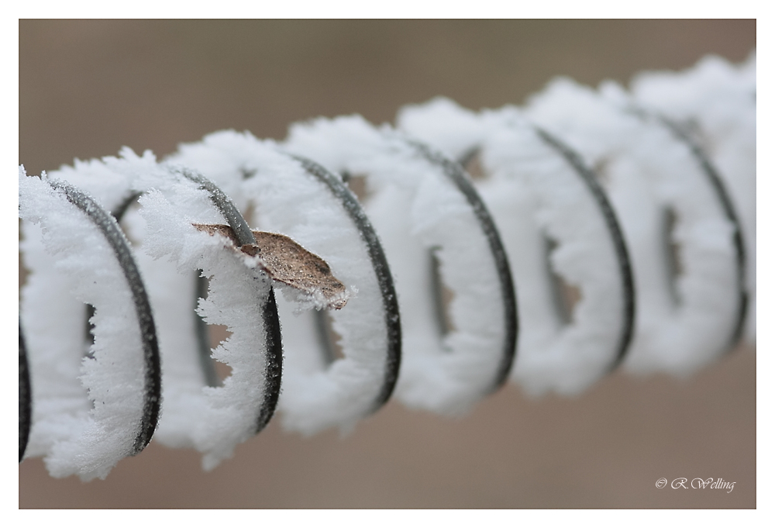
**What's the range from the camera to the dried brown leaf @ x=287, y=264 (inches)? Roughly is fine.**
9

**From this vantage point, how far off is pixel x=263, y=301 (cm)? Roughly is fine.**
23

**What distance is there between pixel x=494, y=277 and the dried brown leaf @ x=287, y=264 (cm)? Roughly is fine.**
7

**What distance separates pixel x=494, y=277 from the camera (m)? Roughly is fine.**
0.28

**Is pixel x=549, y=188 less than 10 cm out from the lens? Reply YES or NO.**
NO

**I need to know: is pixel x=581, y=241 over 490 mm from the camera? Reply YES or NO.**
NO

